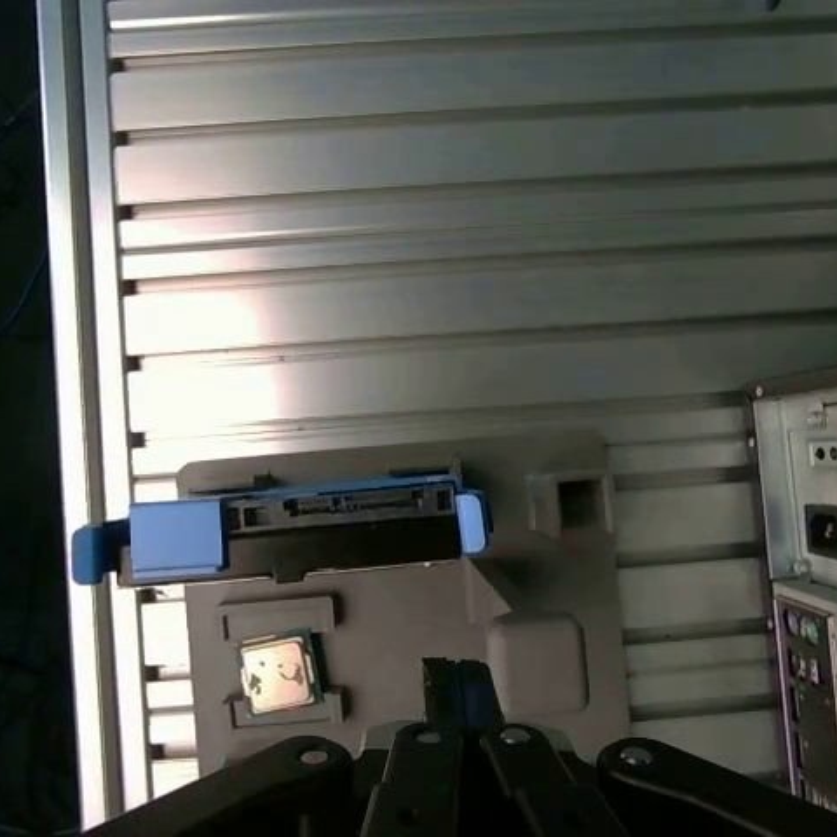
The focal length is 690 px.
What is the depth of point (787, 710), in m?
0.340
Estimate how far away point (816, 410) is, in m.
0.323
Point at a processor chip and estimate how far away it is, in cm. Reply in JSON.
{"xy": [276, 663], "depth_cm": 33.2}
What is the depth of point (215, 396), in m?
0.357
